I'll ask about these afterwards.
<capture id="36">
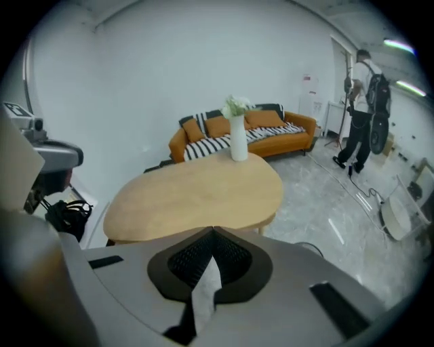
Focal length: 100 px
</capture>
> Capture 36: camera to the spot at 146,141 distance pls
Approximately 133.9 centimetres
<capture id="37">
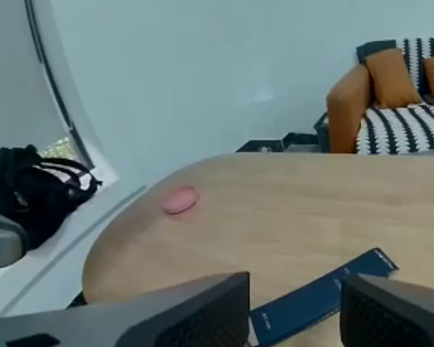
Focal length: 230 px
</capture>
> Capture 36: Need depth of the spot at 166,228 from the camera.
Approximately 32.4 centimetres
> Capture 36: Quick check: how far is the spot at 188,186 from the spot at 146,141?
Approximately 138.7 centimetres
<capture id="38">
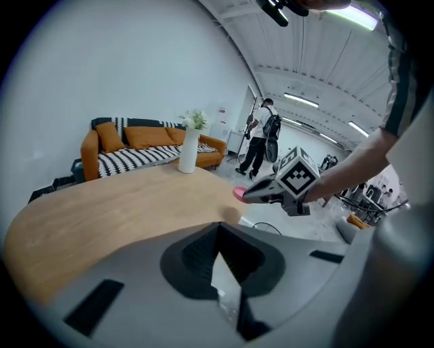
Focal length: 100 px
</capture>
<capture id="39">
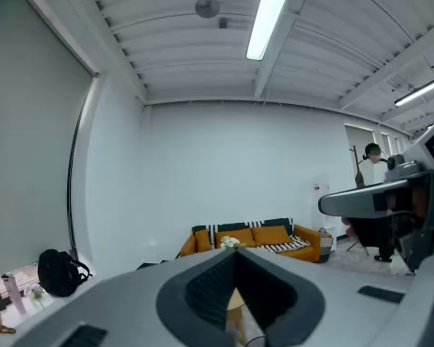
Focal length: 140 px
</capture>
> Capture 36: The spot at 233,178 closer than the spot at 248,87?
Yes
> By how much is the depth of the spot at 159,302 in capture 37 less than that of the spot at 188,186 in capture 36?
39.0 centimetres
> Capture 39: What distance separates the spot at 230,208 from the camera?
Approximately 200.3 centimetres
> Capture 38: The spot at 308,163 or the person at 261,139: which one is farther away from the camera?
The person at 261,139
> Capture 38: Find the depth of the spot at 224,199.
Approximately 42.1 centimetres
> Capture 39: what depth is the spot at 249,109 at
Approximately 224.1 centimetres
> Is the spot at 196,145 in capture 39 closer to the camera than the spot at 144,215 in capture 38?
No
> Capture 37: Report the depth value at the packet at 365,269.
Approximately 21.0 centimetres
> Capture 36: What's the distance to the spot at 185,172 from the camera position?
Approximately 56.6 centimetres
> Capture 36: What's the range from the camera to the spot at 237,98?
Approximately 36.0 centimetres
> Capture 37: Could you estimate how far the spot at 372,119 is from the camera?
Approximately 69.6 centimetres
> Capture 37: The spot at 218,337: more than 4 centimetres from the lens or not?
Yes
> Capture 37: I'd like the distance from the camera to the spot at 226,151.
Approximately 152.8 centimetres
